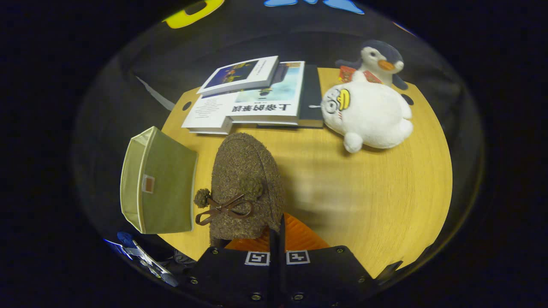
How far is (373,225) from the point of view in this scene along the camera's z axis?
0.630 ft

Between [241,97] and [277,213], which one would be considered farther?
[241,97]

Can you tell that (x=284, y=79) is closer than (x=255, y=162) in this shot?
No

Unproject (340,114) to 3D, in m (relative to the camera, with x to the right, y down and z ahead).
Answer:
(0.115, -0.086, 0.224)

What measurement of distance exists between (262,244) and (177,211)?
293 mm

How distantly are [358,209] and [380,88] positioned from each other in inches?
10.74

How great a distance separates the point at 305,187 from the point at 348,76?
1.010ft

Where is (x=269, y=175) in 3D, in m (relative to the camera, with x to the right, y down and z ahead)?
(-0.008, 0.020, 0.126)

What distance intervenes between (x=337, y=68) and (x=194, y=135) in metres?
0.61

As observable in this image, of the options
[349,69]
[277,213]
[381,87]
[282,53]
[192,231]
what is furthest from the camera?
[282,53]

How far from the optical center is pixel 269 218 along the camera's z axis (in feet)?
0.35

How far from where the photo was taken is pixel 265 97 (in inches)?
11.05

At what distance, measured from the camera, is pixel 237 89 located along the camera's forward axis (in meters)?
0.31

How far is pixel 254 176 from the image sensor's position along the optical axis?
12.1 cm

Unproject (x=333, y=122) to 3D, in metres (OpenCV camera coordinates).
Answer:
(0.108, -0.076, 0.248)

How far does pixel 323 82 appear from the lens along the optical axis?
35.4cm

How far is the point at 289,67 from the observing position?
12.28 inches

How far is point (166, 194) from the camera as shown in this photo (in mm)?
221

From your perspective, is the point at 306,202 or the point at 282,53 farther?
the point at 282,53

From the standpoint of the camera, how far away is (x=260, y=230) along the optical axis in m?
0.10

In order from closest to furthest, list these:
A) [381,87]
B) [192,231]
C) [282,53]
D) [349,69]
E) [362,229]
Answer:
[381,87], [362,229], [349,69], [192,231], [282,53]

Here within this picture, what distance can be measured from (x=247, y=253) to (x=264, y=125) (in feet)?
1.07

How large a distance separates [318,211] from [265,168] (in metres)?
0.18
